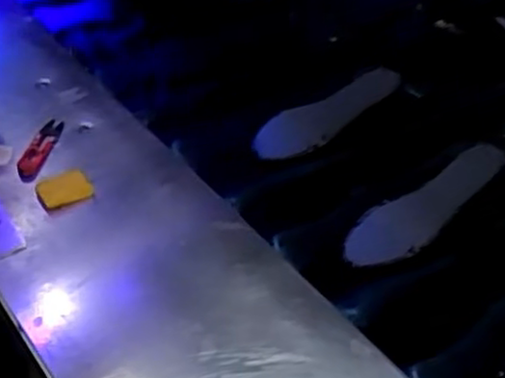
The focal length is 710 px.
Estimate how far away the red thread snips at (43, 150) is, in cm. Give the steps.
Endpoints: (56, 120), (21, 179)
Physical size: about 7.5 cm
Size in the image = sqrt((56 - 21)^2 + (179 - 120)^2) = 69 px
Depth = focal length * physical size / size in the image = 710 * 7.5 / 69 = 77.2 cm
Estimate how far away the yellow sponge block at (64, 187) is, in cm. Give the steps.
Endpoints: (37, 198), (89, 181)
Physical size: about 5.5 cm
Size in the image = sqrt((89 - 37)^2 + (198 - 181)^2) = 55 px
Depth = focal length * physical size / size in the image = 710 * 5.5 / 55 = 71.0 cm
